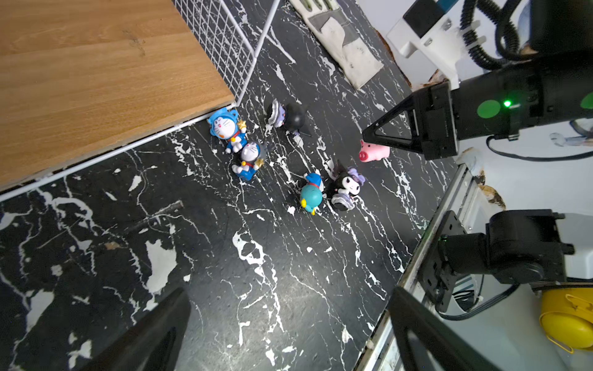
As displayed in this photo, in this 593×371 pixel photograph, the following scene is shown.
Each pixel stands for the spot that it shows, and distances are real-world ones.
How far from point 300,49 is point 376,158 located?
0.23 metres

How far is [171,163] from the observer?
0.703 feet

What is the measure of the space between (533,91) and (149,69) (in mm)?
351

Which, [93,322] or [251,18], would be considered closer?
[93,322]

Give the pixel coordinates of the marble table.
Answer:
(224, 273)

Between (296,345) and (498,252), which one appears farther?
(498,252)

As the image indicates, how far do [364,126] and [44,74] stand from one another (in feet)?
1.36

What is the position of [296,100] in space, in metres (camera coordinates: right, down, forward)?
(0.011, -0.120, 0.328)

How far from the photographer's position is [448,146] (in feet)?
0.64

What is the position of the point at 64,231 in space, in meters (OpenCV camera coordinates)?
(-0.177, 0.037, 0.162)

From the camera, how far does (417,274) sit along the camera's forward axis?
345mm

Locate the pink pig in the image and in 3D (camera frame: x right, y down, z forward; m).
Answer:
(373, 152), at (0.113, -0.036, 0.281)

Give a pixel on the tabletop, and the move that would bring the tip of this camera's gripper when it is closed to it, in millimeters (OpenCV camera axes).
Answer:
(283, 298), offset (-8, 71, 133)

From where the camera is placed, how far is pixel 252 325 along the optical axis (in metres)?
0.21

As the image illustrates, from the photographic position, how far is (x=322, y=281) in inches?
10.15

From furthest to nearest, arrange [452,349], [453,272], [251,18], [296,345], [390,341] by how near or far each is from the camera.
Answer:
1. [453,272]
2. [251,18]
3. [390,341]
4. [296,345]
5. [452,349]

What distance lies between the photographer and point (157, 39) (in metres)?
0.23

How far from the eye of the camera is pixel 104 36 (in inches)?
8.07

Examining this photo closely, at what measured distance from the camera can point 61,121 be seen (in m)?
0.17

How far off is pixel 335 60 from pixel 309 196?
297 mm
